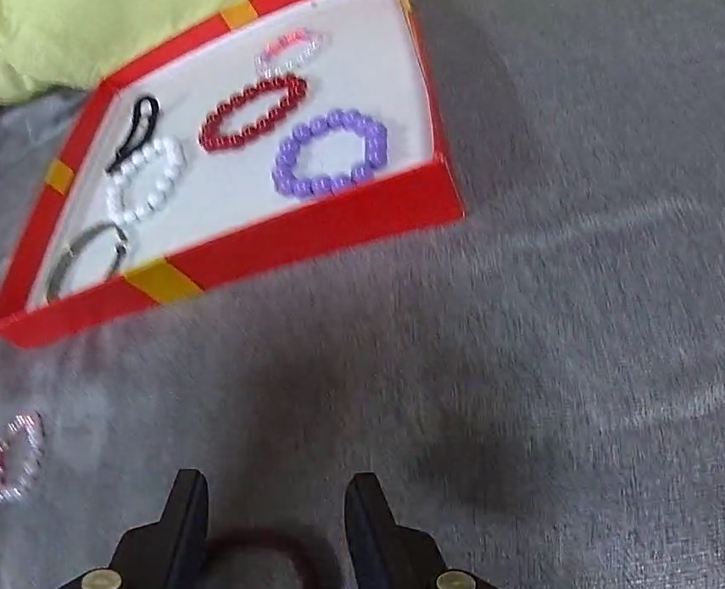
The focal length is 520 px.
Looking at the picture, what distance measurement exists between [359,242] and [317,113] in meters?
0.10

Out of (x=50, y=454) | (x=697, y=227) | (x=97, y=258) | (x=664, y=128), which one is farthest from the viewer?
(x=97, y=258)

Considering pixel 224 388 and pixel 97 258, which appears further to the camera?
pixel 97 258

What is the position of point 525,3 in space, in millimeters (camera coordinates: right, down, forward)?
(105, -176, 271)

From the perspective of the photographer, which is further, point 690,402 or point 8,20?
point 8,20

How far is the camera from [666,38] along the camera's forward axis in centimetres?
21.7

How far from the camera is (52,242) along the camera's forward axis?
308mm

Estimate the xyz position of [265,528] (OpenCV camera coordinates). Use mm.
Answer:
(-29, 74, 151)

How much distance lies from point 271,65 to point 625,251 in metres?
0.25

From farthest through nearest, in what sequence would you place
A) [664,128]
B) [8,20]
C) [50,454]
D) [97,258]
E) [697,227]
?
1. [8,20]
2. [97,258]
3. [50,454]
4. [664,128]
5. [697,227]

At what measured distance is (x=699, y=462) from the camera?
0.12m

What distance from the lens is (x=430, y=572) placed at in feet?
0.27

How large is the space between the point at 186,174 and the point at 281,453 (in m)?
0.18

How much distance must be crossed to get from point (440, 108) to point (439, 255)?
89 millimetres

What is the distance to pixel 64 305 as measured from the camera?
0.23 meters

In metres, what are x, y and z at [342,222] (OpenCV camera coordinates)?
(-0.007, -0.027, 0.192)

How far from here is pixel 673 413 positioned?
0.13 m

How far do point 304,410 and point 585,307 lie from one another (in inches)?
3.88

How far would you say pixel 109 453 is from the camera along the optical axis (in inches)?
7.52

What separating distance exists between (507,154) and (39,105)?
1.767ft

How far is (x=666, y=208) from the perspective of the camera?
0.16 meters

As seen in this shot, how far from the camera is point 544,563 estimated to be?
0.12m

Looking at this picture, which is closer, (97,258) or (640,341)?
(640,341)
